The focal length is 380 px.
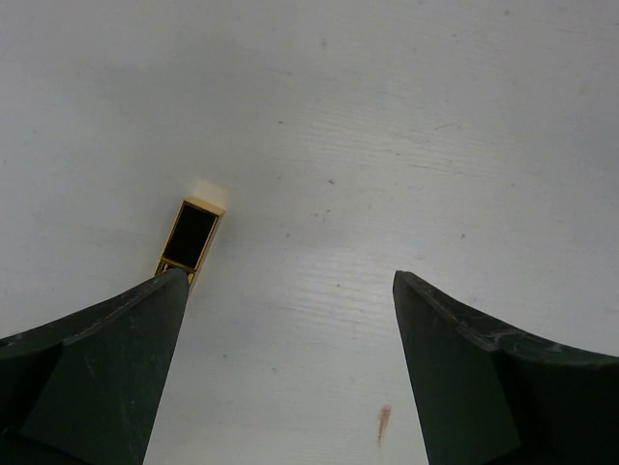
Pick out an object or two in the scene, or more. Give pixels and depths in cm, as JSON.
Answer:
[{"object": "lipstick tube", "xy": [191, 237], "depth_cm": 22.5}]

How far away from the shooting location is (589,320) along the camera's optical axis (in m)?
0.27

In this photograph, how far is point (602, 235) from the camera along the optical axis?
258mm

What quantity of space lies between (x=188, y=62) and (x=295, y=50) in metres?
0.06

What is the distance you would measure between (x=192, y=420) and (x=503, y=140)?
281mm

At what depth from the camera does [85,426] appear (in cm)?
8.3

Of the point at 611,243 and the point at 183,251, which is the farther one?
the point at 611,243

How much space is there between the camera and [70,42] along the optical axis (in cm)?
21.8

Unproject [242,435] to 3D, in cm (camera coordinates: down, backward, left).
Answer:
(14.1, -26.7, 4.2)

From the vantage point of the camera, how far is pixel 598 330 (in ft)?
0.89

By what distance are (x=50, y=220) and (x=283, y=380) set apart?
183mm

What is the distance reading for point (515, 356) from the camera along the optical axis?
67mm

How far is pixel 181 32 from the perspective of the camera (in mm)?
221

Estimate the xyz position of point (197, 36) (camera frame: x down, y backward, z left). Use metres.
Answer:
(-0.117, -0.222, 0.061)

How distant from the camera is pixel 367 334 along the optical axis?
10.22 inches

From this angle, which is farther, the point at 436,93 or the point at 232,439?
the point at 232,439

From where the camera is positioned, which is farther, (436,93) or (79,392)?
(436,93)

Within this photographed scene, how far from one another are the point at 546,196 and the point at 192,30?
0.25 m
